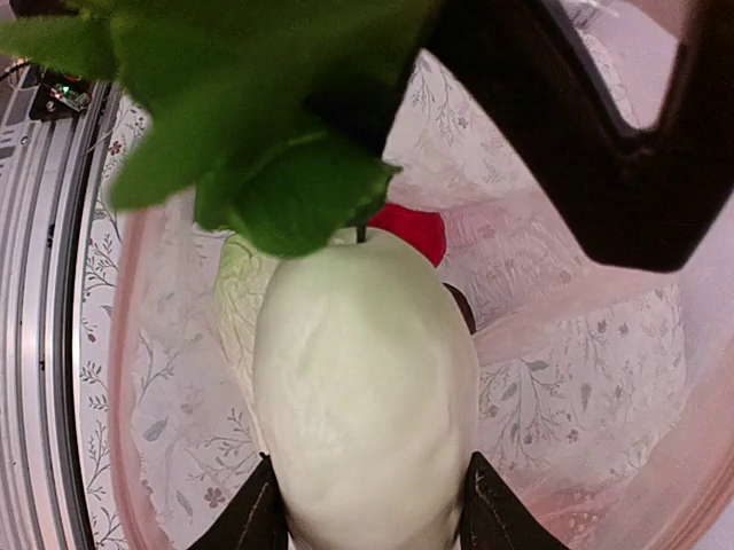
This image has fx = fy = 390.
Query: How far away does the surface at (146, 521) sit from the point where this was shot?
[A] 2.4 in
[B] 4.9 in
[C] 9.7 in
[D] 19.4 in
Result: [C] 9.7 in
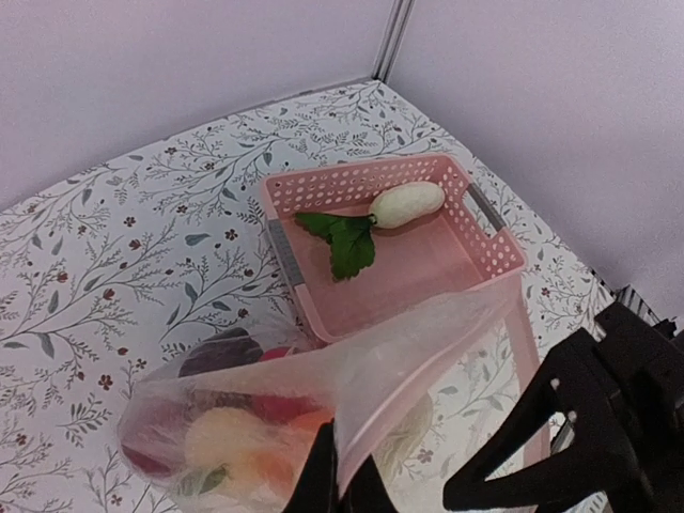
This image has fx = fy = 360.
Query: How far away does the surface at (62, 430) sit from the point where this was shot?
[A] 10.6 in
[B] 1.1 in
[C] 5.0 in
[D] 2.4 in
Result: [A] 10.6 in
